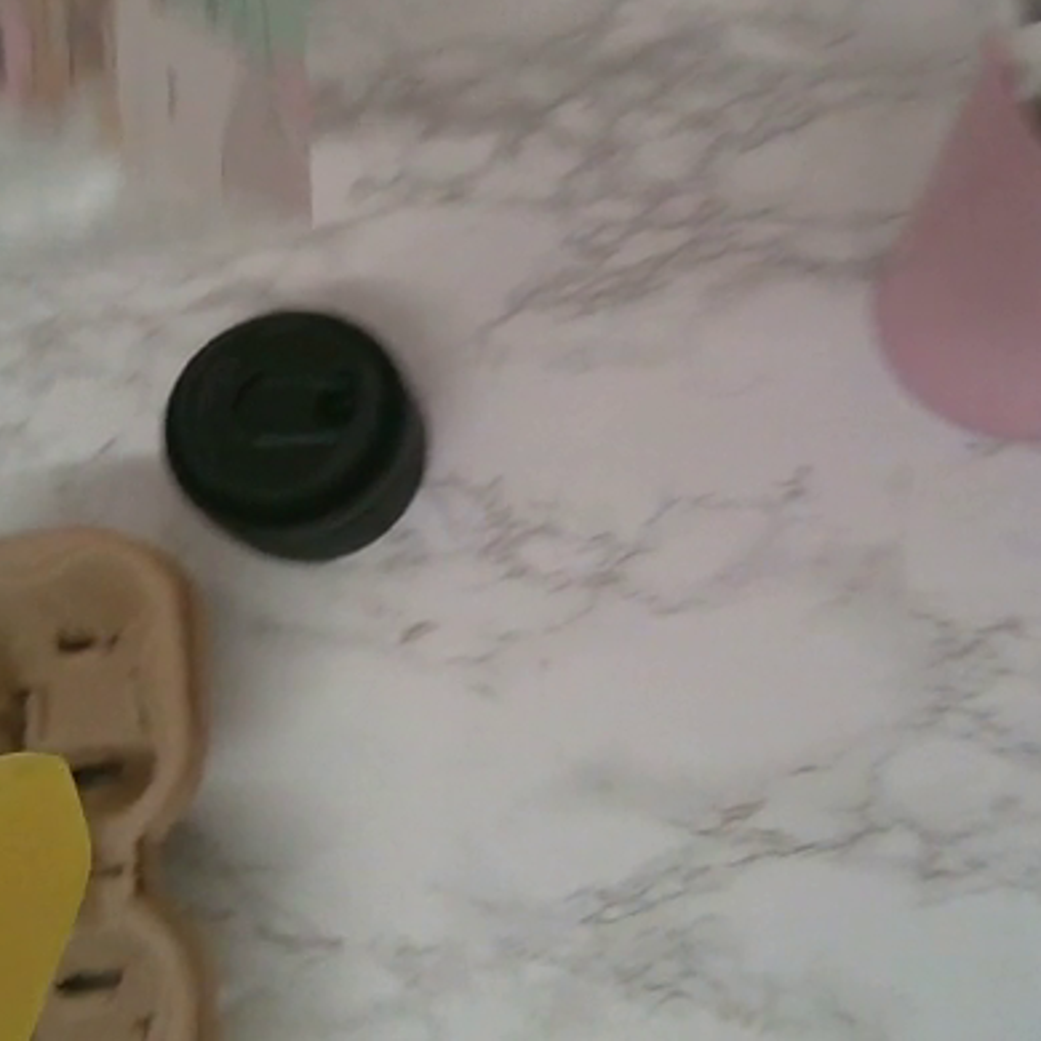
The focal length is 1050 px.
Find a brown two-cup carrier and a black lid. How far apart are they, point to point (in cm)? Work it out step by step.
Brown two-cup carrier: at (33, 641), depth ≈ 37.2 cm
Black lid: at (292, 420), depth ≈ 36.5 cm
Gap across the image ≈ 12.4 cm
Depth gap = 37.2 - 36.5 = 0.7 cm
Straight-line distance = sqrt(gap across the image^2 + depth gap^2) = sqrt(12.4^2 + 0.7^2) = 12.4 cm
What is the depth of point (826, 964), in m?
0.34
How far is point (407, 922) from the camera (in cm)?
35.2
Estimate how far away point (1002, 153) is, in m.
0.29
